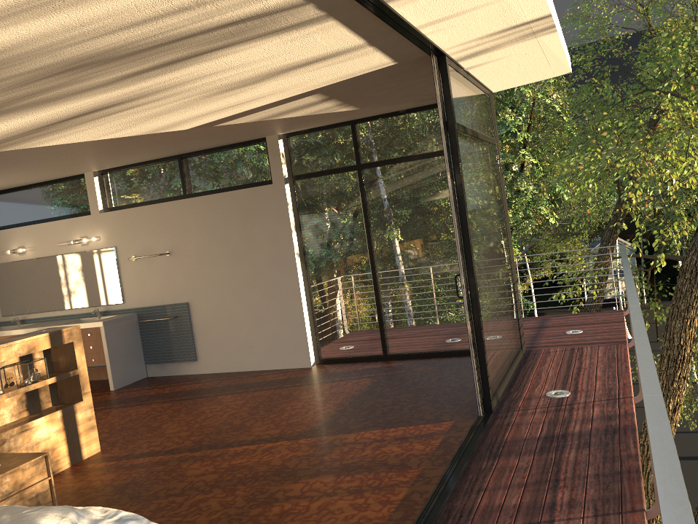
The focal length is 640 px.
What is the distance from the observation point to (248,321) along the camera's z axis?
23.4 ft

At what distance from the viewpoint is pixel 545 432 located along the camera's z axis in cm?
390

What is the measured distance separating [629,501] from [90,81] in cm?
321

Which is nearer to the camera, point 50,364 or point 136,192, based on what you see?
point 50,364

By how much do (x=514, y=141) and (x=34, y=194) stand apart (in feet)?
60.5

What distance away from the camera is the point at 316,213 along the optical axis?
679 centimetres

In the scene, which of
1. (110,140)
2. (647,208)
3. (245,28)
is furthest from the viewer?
(647,208)

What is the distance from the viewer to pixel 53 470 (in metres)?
4.61

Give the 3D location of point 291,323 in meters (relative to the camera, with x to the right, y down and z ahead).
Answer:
(-0.61, 0.66, 6.92)

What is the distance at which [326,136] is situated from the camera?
6657mm

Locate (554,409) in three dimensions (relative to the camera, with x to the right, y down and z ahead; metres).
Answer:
(1.40, 1.00, 4.30)

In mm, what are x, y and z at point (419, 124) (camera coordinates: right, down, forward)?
(691, -1343, 6270)

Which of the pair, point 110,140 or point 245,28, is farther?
point 110,140

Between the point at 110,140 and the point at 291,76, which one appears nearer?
the point at 291,76

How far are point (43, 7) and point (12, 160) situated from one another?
251cm

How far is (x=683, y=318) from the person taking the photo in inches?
313

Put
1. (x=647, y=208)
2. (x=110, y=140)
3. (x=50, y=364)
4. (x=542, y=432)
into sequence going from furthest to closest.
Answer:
1. (x=647, y=208)
2. (x=50, y=364)
3. (x=110, y=140)
4. (x=542, y=432)

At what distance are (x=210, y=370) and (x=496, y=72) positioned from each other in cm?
447

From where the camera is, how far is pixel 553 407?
4.34m

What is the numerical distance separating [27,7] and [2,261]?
6918mm

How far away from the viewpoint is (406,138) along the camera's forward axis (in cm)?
634

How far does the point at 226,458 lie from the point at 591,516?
2474 millimetres

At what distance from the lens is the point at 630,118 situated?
31.8ft
